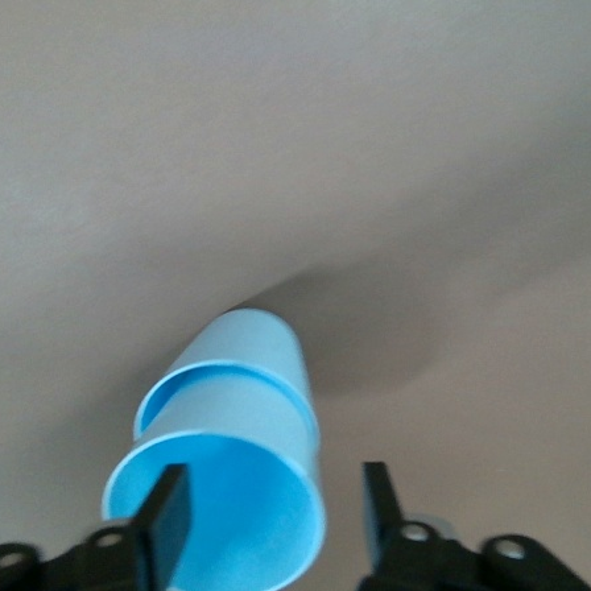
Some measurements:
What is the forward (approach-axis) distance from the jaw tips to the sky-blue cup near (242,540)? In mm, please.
13 mm
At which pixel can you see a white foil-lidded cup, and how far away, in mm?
not in view
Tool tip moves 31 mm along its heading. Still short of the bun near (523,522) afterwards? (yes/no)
can't see any bun
